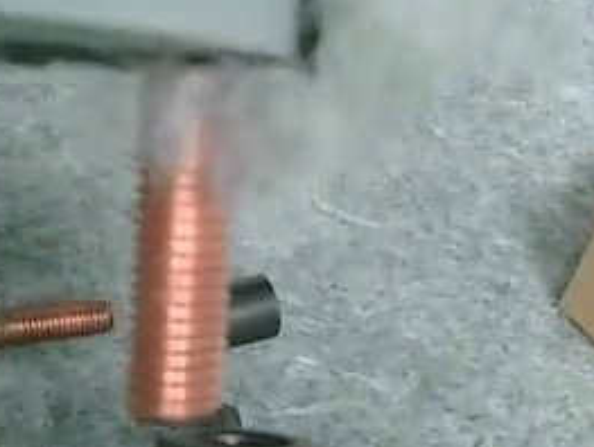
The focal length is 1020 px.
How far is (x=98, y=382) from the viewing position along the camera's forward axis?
0.26 m

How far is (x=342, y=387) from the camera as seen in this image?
0.27 m

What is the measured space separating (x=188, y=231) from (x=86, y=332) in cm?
17.6

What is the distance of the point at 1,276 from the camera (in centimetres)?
27.9

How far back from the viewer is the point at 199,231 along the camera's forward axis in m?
0.10

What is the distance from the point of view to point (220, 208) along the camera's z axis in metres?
0.10

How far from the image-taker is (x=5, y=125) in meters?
0.32

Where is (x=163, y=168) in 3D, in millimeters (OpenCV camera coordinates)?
(-13, -5, 99)

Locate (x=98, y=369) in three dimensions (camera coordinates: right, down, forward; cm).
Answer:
(-5.2, 3.8, 26.2)

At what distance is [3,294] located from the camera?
27.5cm

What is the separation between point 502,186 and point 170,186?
0.840 feet

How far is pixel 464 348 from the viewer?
0.944 feet

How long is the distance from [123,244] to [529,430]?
0.12 meters

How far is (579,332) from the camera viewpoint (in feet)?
0.98

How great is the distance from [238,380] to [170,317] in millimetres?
170

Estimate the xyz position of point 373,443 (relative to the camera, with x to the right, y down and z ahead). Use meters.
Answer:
(0.020, 0.057, 0.260)
